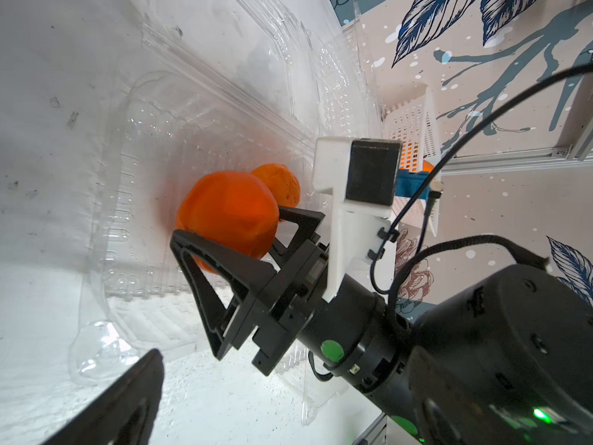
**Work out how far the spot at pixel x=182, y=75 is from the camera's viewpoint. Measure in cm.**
19.8 cm

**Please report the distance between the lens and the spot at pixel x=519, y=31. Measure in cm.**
46.1 cm

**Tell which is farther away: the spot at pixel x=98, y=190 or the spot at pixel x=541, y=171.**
the spot at pixel x=541, y=171

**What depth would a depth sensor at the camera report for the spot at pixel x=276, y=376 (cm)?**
31.2 cm

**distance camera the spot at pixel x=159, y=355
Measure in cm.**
9.2 cm

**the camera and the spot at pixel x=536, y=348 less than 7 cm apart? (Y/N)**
N

